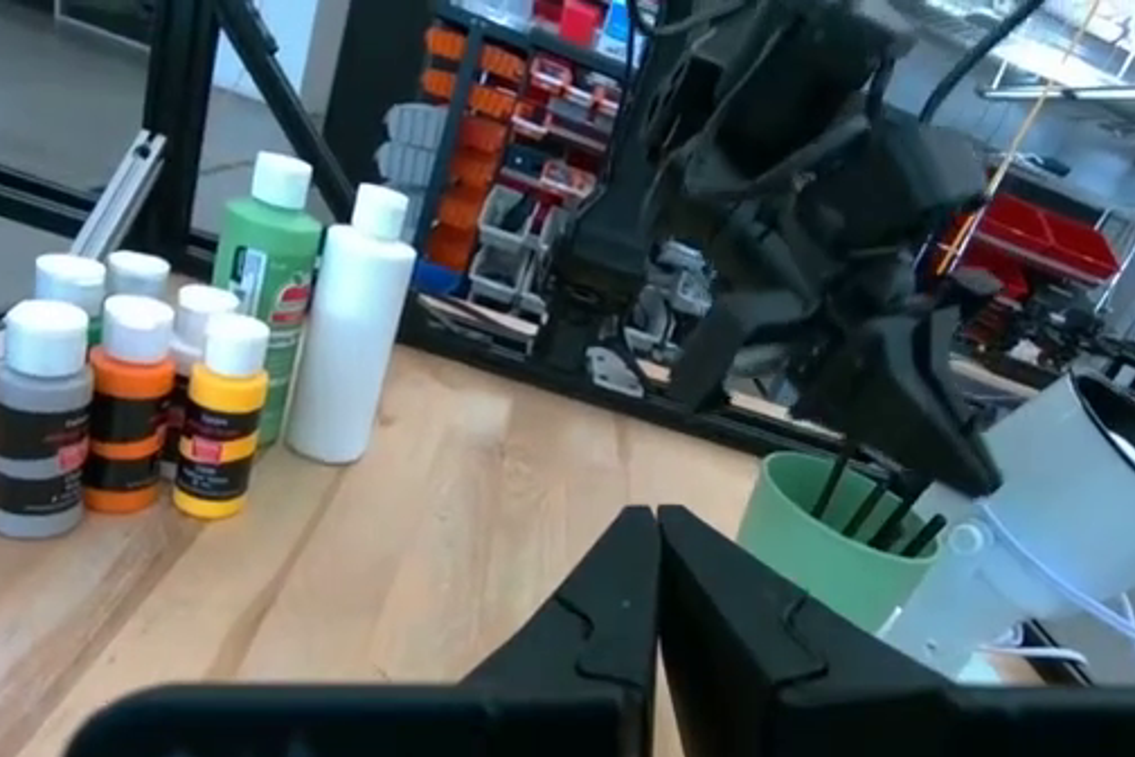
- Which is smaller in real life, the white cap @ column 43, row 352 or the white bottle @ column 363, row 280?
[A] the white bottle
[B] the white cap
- [B]
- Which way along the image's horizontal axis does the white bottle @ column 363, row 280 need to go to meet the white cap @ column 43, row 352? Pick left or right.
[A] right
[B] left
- [B]
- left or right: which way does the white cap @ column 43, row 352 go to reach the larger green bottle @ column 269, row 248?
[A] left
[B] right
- [B]
